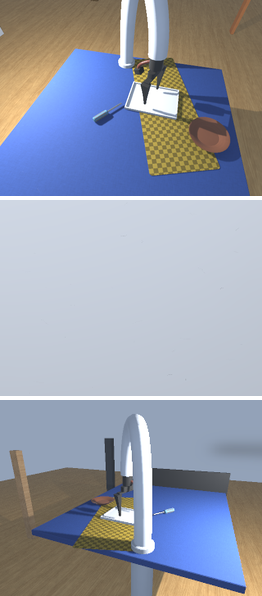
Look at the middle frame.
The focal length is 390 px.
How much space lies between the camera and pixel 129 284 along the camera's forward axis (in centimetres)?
13.4

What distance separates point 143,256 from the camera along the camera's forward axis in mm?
131

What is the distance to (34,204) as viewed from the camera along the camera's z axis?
120 mm

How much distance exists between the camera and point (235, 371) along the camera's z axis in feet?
0.502

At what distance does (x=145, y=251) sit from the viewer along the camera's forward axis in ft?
0.426

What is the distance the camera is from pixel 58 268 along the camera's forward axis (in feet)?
0.423
